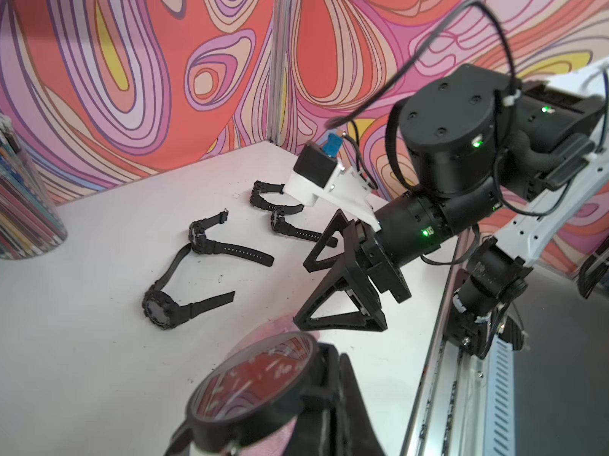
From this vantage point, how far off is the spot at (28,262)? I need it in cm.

44.0

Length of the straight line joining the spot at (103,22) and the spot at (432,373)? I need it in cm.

81.2

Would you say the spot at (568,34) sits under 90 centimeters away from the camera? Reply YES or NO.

YES

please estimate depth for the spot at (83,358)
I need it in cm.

34.6

